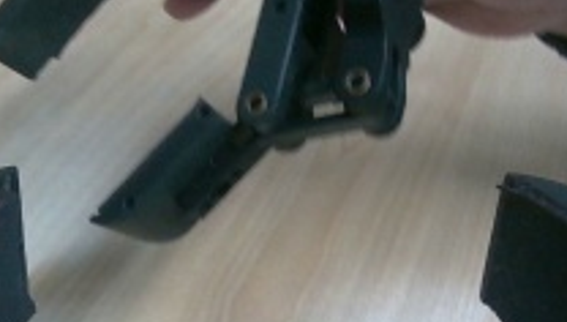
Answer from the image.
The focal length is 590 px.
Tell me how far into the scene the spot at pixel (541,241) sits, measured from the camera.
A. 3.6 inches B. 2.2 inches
A. 3.6 inches
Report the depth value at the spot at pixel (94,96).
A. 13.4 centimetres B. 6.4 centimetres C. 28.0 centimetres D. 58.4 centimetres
C. 28.0 centimetres
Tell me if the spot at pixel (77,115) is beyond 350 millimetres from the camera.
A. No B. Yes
A. No
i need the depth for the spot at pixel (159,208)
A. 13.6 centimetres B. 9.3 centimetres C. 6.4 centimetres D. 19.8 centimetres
A. 13.6 centimetres
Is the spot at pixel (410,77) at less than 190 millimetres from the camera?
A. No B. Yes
A. No
